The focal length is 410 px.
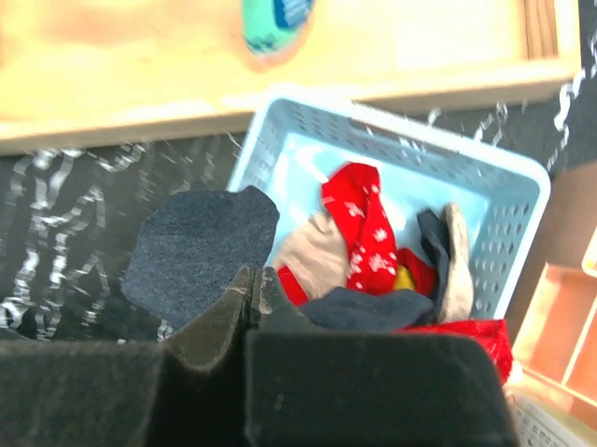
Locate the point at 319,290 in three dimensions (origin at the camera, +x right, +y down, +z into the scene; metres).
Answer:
(0.017, 0.057, 0.350)

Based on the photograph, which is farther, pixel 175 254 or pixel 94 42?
pixel 94 42

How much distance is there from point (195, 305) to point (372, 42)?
29.7 centimetres

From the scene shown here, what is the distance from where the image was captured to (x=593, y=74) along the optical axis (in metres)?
0.356

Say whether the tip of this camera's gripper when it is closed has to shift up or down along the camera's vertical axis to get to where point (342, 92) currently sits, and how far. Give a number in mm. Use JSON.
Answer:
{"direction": "up", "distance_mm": 124}

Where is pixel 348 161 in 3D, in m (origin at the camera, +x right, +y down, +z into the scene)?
(0.045, -0.056, 0.372)

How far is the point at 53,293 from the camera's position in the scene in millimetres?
408

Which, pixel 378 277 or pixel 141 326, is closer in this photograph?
pixel 378 277

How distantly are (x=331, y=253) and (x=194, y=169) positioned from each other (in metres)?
0.159

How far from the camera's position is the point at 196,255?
19.8cm

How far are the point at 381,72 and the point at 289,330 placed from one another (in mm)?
336

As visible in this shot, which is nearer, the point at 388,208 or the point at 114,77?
the point at 388,208

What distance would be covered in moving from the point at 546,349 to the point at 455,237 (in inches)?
5.08

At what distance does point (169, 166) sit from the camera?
15.60 inches

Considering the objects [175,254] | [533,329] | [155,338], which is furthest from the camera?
[155,338]

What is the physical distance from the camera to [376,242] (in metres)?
0.327

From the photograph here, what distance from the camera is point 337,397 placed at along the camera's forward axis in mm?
31

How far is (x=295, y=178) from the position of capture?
377 millimetres

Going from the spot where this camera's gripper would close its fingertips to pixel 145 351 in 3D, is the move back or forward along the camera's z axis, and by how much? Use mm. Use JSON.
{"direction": "back", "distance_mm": 116}

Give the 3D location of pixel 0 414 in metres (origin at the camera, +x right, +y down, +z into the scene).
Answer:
(-0.022, 0.014, 0.028)

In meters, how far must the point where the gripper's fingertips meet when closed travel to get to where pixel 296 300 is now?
0.200

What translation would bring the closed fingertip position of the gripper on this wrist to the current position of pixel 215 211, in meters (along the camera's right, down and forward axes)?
(-0.027, -0.025, 0.058)

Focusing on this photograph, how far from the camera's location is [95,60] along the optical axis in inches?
15.81

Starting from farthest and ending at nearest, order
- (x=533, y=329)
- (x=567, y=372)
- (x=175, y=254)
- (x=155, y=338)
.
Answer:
1. (x=155, y=338)
2. (x=533, y=329)
3. (x=567, y=372)
4. (x=175, y=254)

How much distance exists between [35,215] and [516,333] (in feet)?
1.532

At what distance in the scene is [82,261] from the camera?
1.328ft

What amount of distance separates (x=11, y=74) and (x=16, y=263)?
20.2 cm
